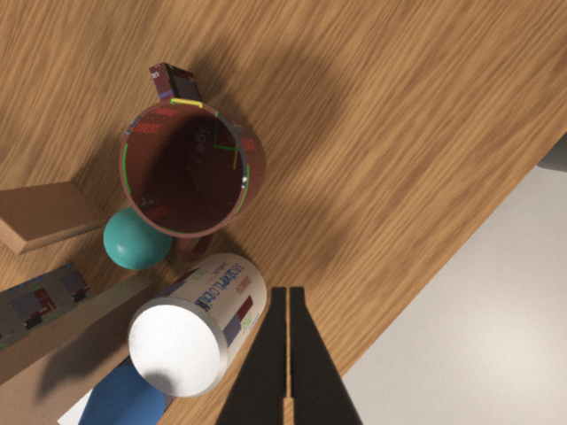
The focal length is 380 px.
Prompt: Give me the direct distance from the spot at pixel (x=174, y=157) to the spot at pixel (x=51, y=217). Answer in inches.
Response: 4.5

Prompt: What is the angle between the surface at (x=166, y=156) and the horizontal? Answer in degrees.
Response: 82

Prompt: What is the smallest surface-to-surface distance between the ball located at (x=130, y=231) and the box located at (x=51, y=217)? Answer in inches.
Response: 0.9

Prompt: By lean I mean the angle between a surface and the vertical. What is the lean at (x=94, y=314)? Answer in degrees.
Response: 0

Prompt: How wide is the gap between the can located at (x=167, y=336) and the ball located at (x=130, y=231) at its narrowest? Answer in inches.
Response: 1.0

